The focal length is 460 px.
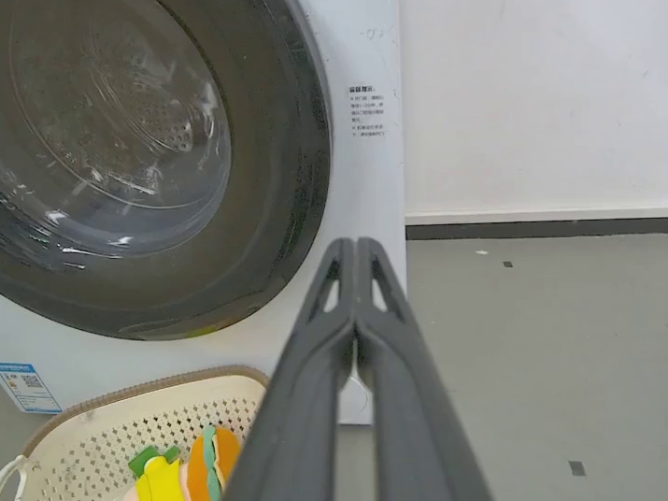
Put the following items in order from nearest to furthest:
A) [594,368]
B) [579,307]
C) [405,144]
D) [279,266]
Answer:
1. [279,266]
2. [594,368]
3. [579,307]
4. [405,144]

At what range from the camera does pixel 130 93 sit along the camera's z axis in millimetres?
474

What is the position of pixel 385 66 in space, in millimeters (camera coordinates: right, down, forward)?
(43, -155, 379)

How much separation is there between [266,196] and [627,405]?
60.5cm

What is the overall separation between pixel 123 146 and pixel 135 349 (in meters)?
0.267

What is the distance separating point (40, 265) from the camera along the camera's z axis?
1.704ft

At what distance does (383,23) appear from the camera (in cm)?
36.1

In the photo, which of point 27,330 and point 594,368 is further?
point 594,368

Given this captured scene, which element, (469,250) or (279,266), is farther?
(469,250)

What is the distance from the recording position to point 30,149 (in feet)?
1.695

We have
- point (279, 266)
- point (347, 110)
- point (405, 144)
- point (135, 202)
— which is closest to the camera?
point (347, 110)

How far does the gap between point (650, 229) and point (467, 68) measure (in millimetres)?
543

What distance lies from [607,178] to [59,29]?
976 mm

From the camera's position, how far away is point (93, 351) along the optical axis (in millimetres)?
627

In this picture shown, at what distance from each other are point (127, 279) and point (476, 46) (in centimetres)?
71.8

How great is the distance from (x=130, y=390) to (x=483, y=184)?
76.2 cm

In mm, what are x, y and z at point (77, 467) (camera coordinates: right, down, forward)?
(-320, 271, 585)

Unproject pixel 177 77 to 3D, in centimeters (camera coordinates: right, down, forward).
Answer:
(-15.5, -17.2, 44.8)

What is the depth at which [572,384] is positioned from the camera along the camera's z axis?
700mm

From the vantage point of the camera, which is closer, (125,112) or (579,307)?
(125,112)

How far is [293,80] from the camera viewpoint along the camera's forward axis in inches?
14.14

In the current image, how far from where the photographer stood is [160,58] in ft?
1.434

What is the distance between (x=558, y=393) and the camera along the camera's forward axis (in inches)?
27.12
